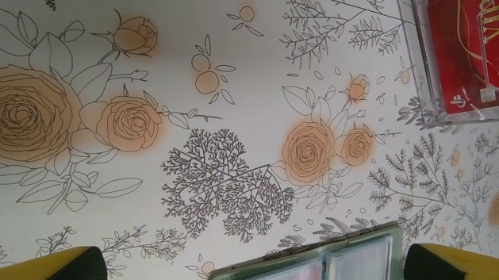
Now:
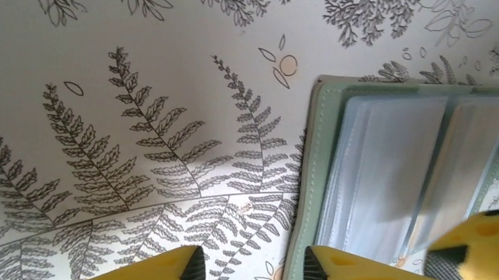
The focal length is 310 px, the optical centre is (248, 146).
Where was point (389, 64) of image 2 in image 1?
[285, 238]
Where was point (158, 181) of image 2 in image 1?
out of view
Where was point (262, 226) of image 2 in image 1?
out of view
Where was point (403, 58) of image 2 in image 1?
[295, 231]
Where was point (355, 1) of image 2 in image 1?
[245, 217]
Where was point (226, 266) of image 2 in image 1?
out of view
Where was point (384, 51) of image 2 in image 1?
[277, 233]
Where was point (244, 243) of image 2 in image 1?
out of view
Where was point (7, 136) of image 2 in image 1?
out of view
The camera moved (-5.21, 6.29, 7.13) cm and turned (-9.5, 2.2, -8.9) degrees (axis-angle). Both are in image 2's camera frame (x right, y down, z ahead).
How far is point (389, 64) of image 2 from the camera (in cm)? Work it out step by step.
Same point in image 1: (285, 238)
Lens distortion: small
With the camera's turn undone = (285, 238) rotated by (9.5, -2.2, 8.9) degrees = (262, 188)
Disparity in x = 262 − 389 = -127 px
Pixels from centre = 262 − 248 = 14 px
Depth = (focal length × move right − pixels from centre × move ahead) ÷ disparity = (310 × (-5.21) − 14 × 7.13) ÷ (-127) = (-1615.1 − 99.82) ÷ (-127) = -1714.92 ÷ (-127) = 13.5 cm
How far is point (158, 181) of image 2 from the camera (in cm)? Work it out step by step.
Same point in image 1: out of view, so can't triangulate
Estimated depth ≈ 10.3 cm
